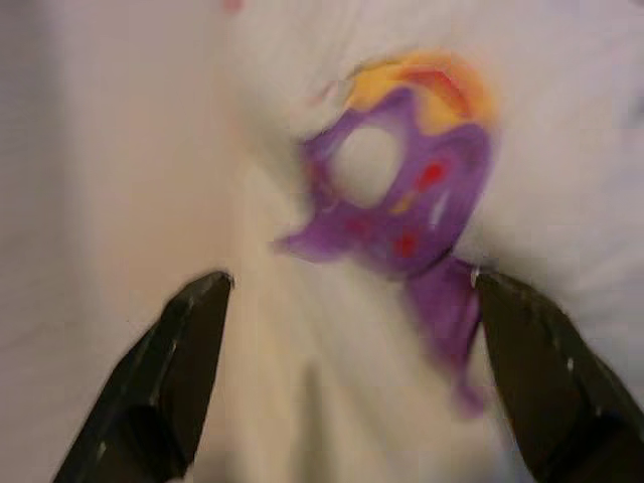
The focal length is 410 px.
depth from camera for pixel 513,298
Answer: 9.2 centimetres.
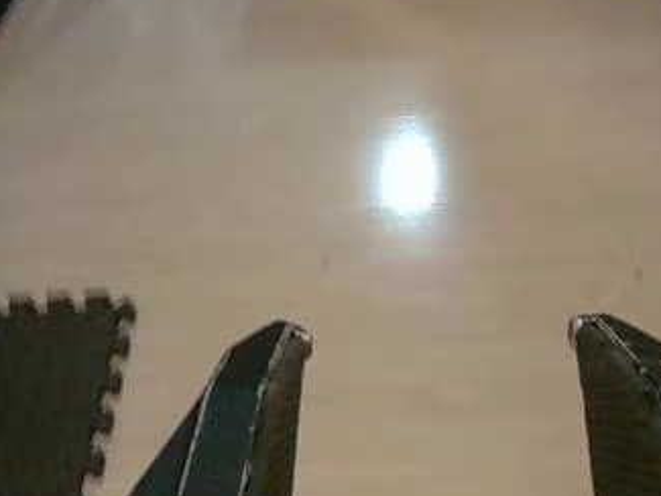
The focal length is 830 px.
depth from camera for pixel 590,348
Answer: 10.6 centimetres.
